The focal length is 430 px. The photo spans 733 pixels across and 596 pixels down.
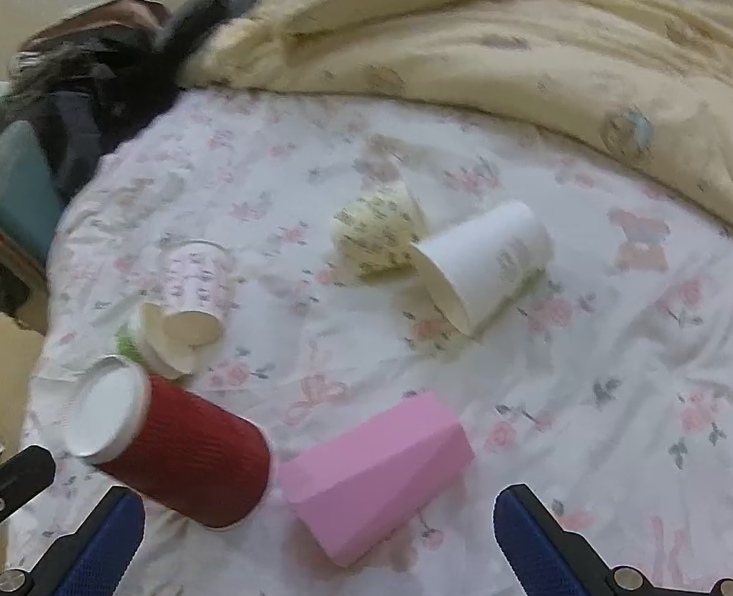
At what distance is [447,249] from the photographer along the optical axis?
25.8 cm

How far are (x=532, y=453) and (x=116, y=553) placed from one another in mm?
220

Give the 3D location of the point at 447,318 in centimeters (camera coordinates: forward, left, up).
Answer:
(30.2, -5.8, -1.4)

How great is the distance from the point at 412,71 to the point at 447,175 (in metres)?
0.157

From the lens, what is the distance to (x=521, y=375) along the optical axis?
10.16 inches

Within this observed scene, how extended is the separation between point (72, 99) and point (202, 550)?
91.5cm

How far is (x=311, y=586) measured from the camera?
208mm

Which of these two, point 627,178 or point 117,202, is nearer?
point 627,178

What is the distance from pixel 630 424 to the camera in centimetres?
21.3

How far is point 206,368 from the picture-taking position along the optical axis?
1.087ft

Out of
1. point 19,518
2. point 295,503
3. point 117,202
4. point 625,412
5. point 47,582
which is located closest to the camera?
point 47,582

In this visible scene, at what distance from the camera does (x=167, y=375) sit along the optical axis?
12.05 inches

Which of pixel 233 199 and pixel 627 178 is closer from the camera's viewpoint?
pixel 627 178

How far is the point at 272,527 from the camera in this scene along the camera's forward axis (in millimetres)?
242

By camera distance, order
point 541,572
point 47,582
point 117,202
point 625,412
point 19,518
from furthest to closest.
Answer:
1. point 117,202
2. point 19,518
3. point 625,412
4. point 541,572
5. point 47,582

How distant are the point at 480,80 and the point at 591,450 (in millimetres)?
350

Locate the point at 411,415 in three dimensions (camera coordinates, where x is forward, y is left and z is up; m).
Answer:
(0.220, -0.025, -0.061)

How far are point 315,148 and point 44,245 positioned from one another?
44.7cm

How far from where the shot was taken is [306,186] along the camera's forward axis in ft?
1.472

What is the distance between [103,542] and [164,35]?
1132mm

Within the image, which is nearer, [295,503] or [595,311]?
[295,503]

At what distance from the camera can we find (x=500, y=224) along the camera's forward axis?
0.264 m

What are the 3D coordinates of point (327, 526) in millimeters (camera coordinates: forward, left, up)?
(183, 17, -108)
